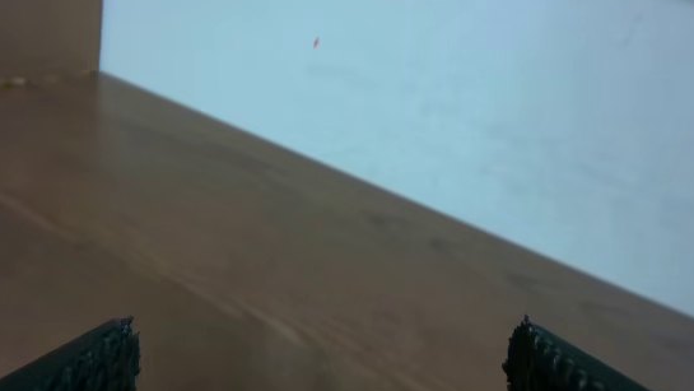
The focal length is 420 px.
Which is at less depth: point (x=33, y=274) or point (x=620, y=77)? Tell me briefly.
Should be point (x=33, y=274).
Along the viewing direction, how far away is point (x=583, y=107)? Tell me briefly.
Looks like 21.3 in.
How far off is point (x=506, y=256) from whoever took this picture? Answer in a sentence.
I'd say 23.0 in.
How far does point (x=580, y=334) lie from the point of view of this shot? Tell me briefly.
Looks like 18.8 in.
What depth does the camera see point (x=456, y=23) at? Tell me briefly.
Approximately 21.1 in.
